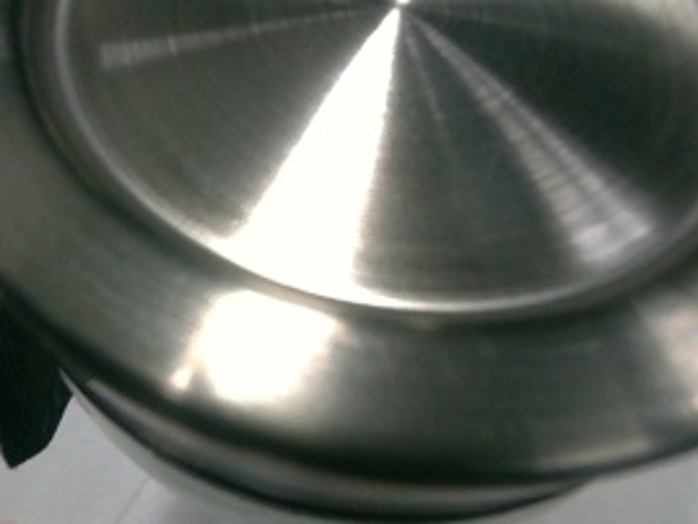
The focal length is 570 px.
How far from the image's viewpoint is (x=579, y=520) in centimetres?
17.4

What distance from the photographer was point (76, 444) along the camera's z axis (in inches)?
6.22

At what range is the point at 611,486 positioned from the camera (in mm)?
180

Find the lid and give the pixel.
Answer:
[395, 159]

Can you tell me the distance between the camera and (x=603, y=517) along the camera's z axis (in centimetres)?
17.6

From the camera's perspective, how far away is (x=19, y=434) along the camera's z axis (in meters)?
0.084

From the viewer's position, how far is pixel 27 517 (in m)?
0.148

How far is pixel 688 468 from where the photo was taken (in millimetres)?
188

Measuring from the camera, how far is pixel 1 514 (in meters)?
0.147

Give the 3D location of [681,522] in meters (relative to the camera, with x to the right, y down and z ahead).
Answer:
(0.099, 0.078, 0.179)
